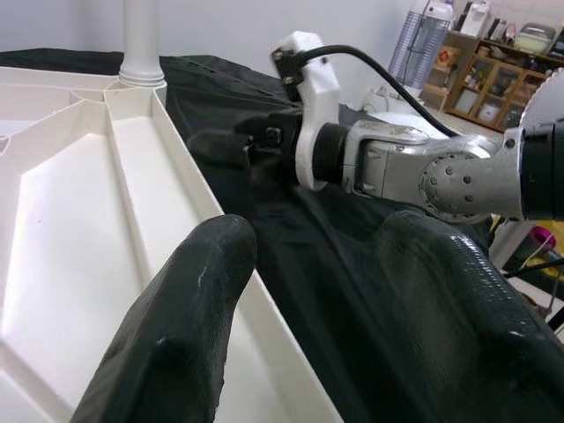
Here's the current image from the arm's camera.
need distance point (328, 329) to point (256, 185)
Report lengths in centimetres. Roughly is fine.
14
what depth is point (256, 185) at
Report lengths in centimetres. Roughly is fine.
31
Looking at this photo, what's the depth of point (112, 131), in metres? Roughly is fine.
0.30
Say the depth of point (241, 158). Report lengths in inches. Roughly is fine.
12
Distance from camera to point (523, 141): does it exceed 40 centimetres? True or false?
False
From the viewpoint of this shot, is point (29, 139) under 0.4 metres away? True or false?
True
